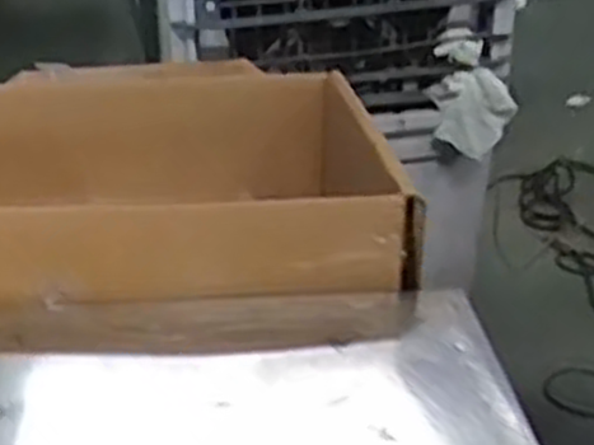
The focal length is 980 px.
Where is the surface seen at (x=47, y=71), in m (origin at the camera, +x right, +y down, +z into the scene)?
(-0.363, -0.220, 1.388)

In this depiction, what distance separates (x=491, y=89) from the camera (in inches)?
73.43

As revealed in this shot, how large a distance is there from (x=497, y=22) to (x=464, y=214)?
372 millimetres

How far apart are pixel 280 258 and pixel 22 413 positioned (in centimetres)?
30.8

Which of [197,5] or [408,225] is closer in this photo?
[408,225]

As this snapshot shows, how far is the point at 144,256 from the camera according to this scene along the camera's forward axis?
97.8 centimetres

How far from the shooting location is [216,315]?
95.1cm

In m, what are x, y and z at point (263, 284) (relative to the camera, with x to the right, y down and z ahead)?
(-0.034, 0.061, 0.985)

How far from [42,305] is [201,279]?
0.164 m

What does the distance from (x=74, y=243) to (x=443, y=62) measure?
1040 mm

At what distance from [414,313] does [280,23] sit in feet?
3.078

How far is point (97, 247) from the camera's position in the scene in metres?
0.971

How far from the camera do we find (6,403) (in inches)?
31.51

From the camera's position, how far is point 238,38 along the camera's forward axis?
1.748 metres

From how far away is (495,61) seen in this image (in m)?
1.849

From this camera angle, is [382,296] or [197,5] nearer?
[382,296]

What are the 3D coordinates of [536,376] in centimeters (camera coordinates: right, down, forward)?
(47.9, 31.5, 212.0)

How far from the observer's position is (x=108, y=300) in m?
0.988

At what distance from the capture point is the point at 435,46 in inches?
71.98

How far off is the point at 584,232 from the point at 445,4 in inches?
40.74
